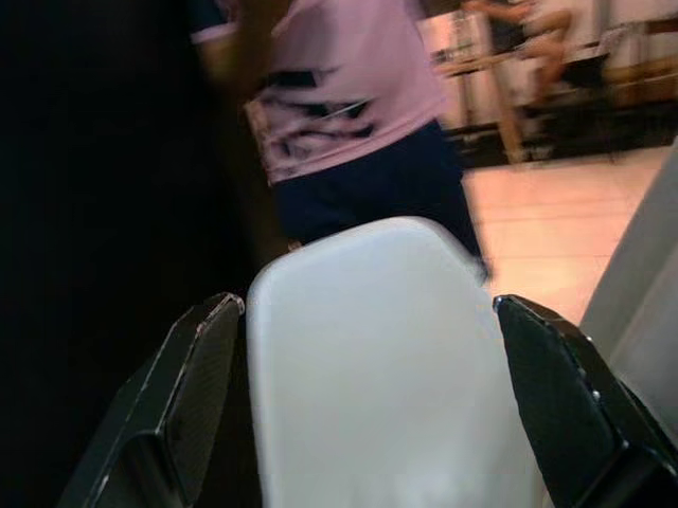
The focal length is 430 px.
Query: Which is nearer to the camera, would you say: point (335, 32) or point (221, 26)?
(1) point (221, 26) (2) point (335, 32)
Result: 2
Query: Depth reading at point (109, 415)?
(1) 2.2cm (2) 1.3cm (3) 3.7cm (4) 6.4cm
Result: 4
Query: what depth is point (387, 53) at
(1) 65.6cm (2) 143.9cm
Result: 1
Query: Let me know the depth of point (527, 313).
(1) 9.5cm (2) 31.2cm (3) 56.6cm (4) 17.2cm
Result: 1
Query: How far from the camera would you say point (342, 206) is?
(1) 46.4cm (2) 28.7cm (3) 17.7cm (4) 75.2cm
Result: 4
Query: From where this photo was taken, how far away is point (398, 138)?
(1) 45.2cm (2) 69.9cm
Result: 2
